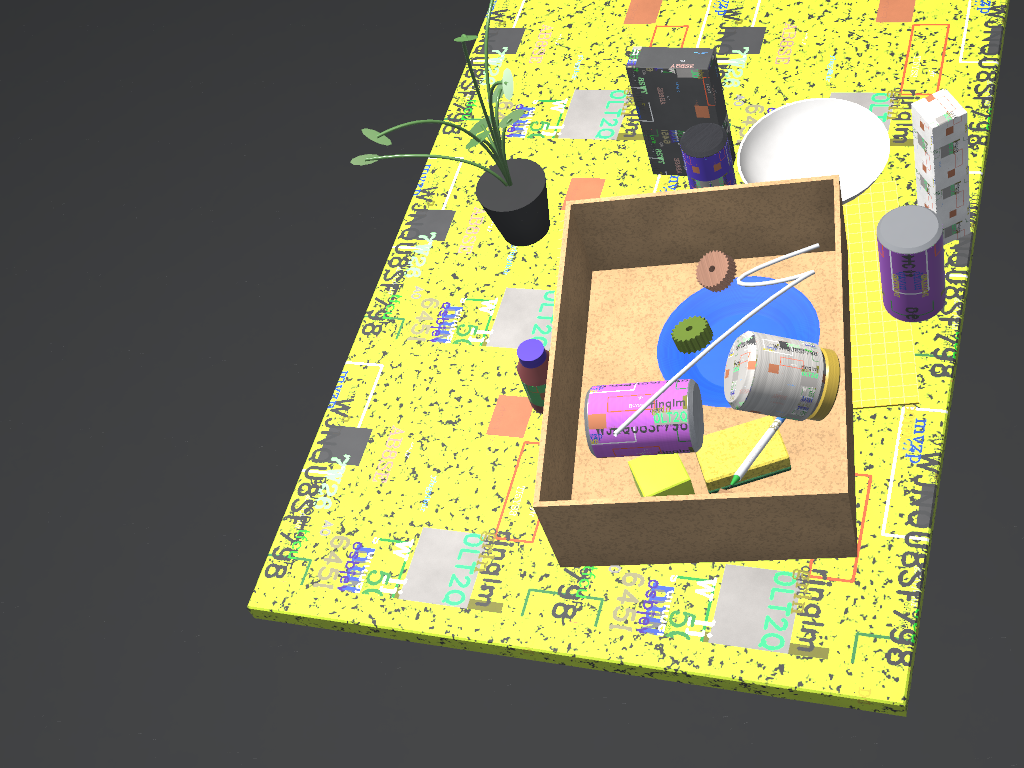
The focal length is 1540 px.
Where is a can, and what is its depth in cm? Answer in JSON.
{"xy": [912, 263], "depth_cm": 157.1}
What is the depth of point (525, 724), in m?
2.47
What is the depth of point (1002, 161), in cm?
290.4
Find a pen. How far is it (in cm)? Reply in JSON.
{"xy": [757, 450], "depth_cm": 155.1}
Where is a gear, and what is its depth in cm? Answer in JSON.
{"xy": [716, 271], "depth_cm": 168.6}
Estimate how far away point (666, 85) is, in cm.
174.9
